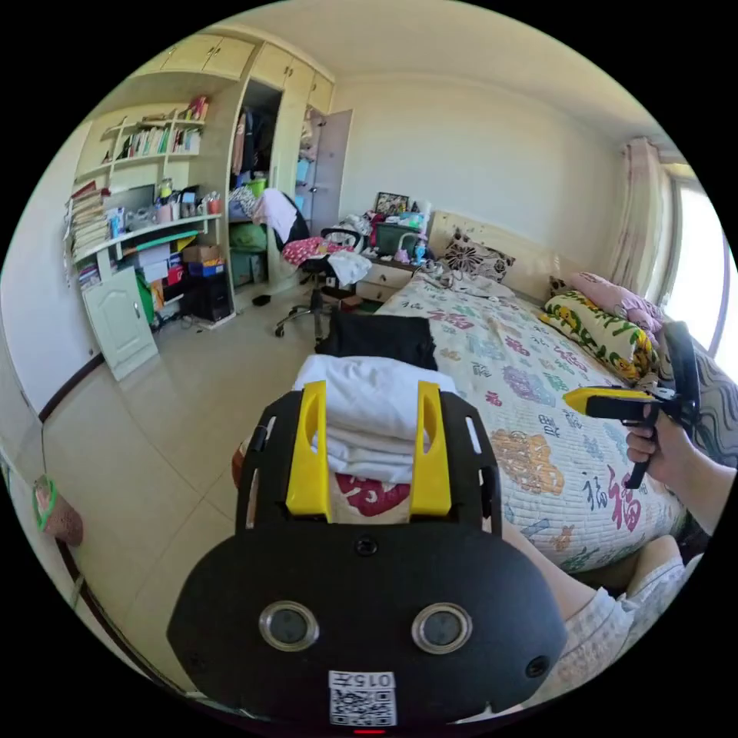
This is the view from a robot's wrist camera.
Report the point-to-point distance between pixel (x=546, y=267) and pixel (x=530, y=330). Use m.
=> 1.25 m
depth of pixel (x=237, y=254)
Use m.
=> 1.57 m
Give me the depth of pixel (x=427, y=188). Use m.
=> 1.63 m
